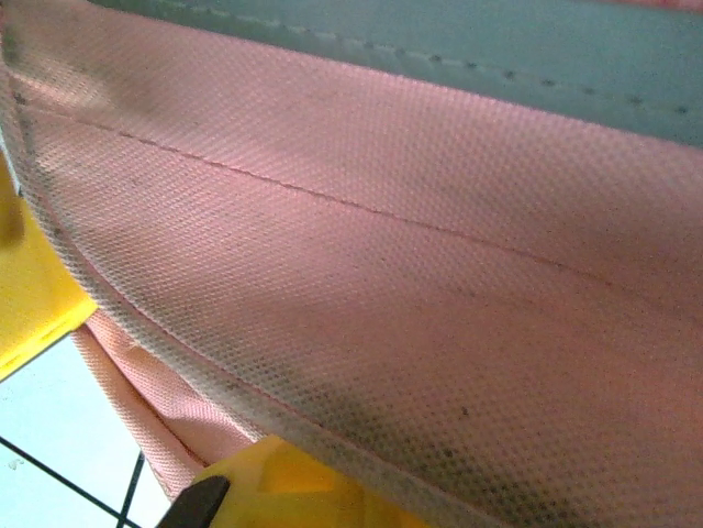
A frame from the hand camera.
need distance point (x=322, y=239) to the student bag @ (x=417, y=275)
About 1.1 in, straight-line.
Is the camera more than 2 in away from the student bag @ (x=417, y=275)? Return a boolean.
true
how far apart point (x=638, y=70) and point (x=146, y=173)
Somewhere around 5.4 in.
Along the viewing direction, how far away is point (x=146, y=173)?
I'd say 5.0 in.
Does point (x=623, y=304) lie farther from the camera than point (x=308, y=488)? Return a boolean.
true
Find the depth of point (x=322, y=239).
4.6 in from the camera.
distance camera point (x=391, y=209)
I'd estimate 4.7 in.
